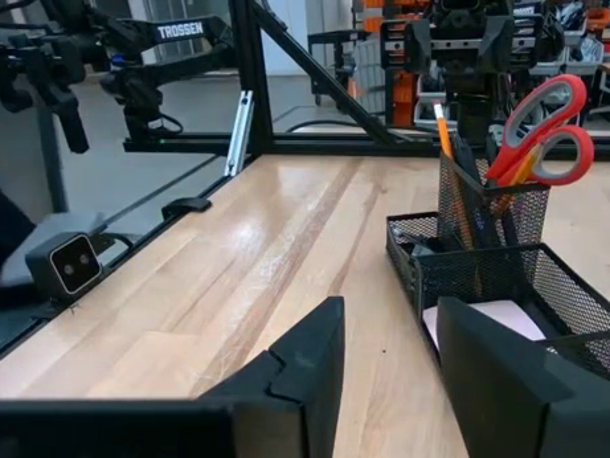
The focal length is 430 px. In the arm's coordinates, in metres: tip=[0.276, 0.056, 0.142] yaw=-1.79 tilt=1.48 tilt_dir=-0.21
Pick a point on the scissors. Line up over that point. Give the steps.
Scissors: pixel (545, 126)
Going straight down, the gripper lands: below the picture
Offset right in the picture ≈ 0.121 m
Offset up in the picture ≈ 0.202 m
Picture right, in the arm's axes = (cos(yaw), sin(yaw)) = (cos(-1.79), sin(-1.79)) = (-0.217, -0.976)
Picture up, in the arm's axes = (-sin(yaw), cos(yaw)) = (0.976, -0.217)
Move = offset right × picture right + offset up × picture up = 0.121 × (-0.217, -0.976) + 0.202 × (0.976, -0.217) = (0.171, -0.162) m
New position = tip + move = (0.276, 0.056) + (0.171, -0.162) = (0.447, -0.106) m
Distance to move = √(0.171² + (-0.162)²) = 0.236 m
Lined up to begin with (within 0.02 m)? 0.236 ≥ 0.02, so no
